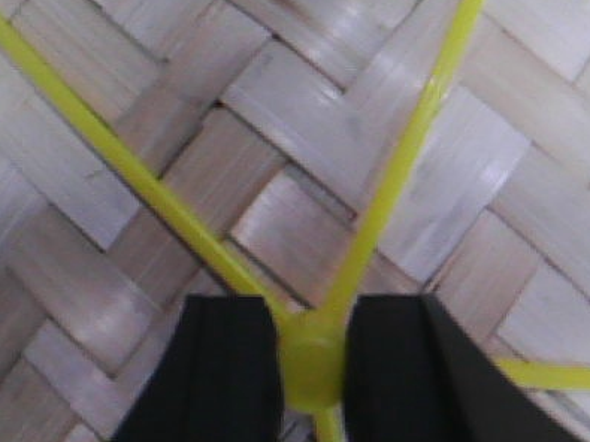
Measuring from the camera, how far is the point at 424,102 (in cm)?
14.2

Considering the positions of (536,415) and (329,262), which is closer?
(536,415)

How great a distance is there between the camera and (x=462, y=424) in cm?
8.6

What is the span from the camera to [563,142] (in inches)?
5.68

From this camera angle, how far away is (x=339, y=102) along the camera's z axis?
14.0 cm

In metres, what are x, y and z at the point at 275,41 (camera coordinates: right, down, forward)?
(-0.004, -0.035, 0.142)

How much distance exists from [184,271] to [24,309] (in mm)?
30

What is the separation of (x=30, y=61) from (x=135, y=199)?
0.115 ft

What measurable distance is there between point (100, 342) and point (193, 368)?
45 millimetres

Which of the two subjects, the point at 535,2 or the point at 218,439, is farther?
the point at 535,2

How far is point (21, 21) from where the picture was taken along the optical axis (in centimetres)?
14.5

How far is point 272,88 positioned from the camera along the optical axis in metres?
0.140

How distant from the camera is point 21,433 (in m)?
0.136

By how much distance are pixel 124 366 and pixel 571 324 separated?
0.272 ft

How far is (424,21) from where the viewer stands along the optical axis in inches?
5.68

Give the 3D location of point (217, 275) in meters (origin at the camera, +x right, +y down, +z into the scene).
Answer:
(-0.014, 0.010, 0.135)

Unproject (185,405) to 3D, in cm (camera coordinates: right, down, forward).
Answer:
(-1.3, 2.2, 9.0)

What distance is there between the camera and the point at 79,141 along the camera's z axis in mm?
139

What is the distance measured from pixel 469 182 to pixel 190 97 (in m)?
0.056

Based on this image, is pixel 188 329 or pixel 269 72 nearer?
pixel 188 329
